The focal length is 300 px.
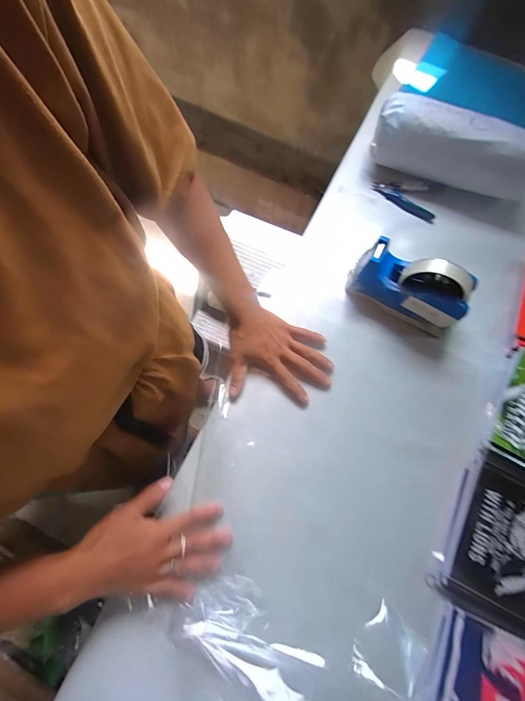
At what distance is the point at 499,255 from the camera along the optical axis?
0.485 meters

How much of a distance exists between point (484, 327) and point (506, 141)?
28.3 centimetres

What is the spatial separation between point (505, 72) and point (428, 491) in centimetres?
88.8

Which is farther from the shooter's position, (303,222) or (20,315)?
(303,222)

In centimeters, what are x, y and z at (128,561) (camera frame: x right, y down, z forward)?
(-13.9, 22.0, 32.4)

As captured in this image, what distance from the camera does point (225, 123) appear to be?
117.5cm

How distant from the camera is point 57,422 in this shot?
231 mm

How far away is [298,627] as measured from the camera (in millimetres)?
358

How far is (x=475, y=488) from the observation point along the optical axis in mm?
391

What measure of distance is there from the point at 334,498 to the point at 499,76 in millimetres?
950

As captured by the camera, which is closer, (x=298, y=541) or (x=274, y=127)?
(x=298, y=541)

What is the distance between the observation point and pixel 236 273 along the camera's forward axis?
1.308ft

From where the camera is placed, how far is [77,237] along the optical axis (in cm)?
20.4

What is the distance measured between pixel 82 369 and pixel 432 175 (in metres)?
0.590

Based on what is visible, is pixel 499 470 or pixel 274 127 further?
pixel 274 127

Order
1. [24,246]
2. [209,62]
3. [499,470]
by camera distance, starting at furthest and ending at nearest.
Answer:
[209,62] > [499,470] > [24,246]

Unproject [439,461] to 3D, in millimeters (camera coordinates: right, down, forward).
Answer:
(239, 150, 407)

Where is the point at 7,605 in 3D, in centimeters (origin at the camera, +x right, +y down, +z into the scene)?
(-21.5, 21.6, 26.5)

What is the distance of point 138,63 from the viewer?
0.781ft

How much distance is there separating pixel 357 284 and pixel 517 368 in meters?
0.255

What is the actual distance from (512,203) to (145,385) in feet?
2.099

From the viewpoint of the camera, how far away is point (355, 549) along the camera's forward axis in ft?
1.277

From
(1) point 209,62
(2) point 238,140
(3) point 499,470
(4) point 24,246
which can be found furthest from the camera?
(2) point 238,140
